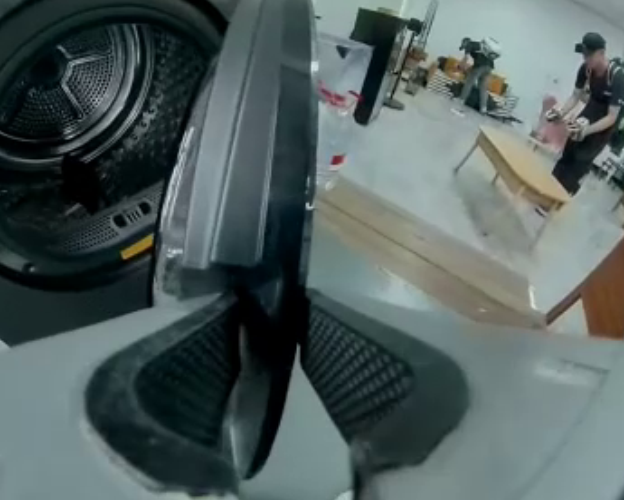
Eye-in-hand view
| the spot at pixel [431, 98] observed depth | 4040 mm |
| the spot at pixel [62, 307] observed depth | 361 mm |
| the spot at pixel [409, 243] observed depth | 1279 mm |
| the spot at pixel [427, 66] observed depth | 4386 mm |
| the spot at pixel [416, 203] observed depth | 1811 mm |
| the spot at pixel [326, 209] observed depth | 1247 mm |
